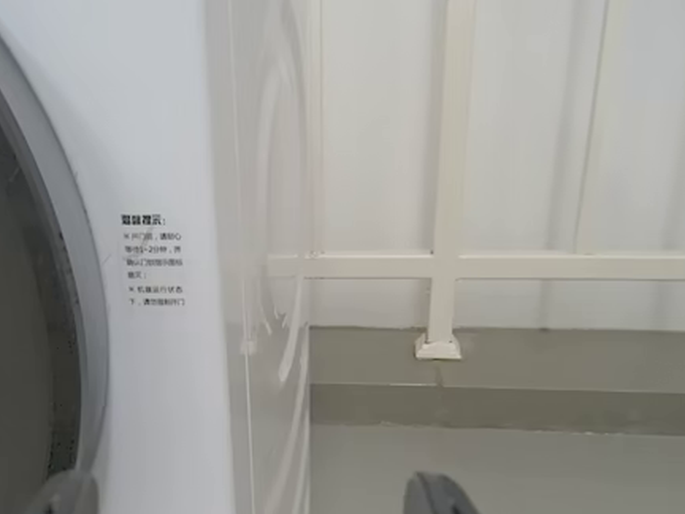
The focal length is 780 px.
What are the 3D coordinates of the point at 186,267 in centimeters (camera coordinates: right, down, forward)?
(-7.8, 0.5, 37.7)

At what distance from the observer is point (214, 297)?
0.38 meters

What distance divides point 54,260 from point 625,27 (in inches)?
42.70

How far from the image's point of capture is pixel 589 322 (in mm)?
1396

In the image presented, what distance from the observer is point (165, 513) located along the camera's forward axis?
1.354 ft

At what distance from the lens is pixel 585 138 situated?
127.2cm

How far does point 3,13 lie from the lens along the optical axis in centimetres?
34.9

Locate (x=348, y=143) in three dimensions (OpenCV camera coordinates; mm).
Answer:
(1, -175, 1280)

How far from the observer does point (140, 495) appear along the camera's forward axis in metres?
0.41

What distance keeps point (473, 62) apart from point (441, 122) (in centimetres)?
11.3

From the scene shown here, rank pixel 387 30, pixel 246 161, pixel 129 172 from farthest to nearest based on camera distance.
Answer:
pixel 387 30, pixel 246 161, pixel 129 172

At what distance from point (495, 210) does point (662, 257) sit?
251mm

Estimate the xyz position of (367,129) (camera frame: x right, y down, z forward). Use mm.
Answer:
(30, -196, 1274)

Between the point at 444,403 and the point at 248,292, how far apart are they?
792 millimetres

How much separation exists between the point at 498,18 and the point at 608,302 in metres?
0.50

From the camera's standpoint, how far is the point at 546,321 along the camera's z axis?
4.581ft

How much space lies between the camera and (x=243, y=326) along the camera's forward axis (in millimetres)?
433

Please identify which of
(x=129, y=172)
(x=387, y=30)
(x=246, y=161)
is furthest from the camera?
(x=387, y=30)

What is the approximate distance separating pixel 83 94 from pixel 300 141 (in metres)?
0.35

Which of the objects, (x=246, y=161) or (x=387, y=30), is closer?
(x=246, y=161)

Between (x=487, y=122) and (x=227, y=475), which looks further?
(x=487, y=122)

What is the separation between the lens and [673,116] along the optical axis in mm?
1258

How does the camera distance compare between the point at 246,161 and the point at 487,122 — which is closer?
the point at 246,161
